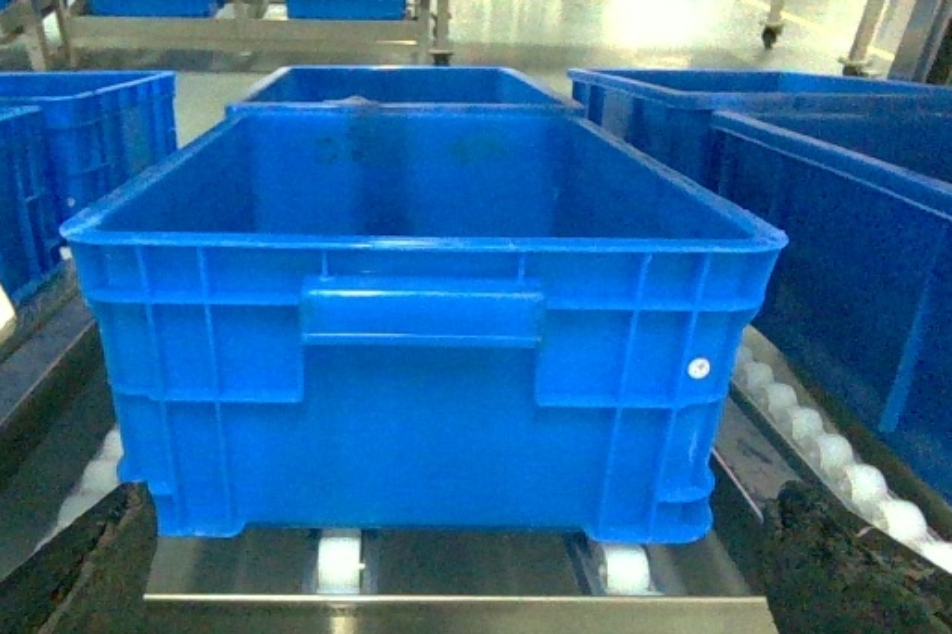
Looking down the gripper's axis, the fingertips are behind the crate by 200 mm.
